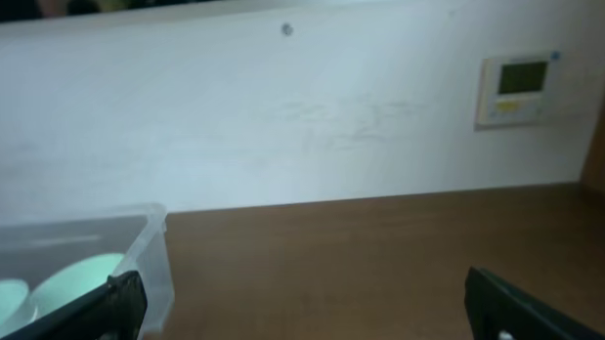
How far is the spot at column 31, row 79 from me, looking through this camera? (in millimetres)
558 millimetres

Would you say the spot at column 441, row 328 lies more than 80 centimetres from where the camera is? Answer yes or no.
no

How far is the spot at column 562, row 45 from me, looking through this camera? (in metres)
0.535 metres

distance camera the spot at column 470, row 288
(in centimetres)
9.2 centimetres

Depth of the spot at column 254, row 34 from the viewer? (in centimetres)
53.0 centimetres

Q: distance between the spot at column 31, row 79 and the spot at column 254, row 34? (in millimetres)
413 millimetres

